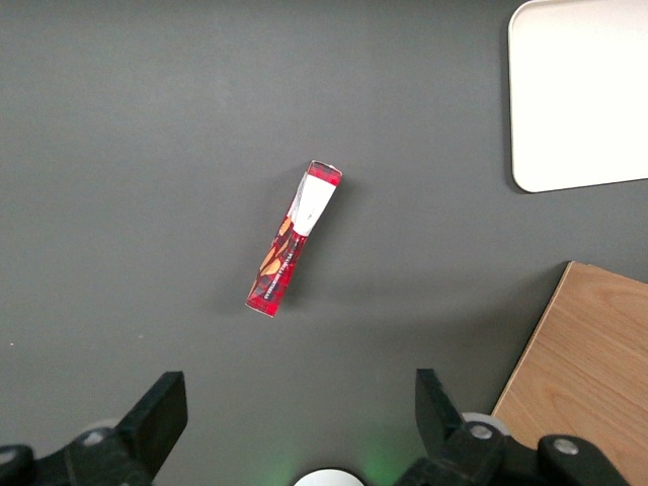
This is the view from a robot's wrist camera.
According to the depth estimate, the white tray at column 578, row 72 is 22.1 inches from the camera.
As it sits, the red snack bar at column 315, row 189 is 4.6 inches tall.
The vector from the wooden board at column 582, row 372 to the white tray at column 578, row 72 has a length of 16.4 inches.
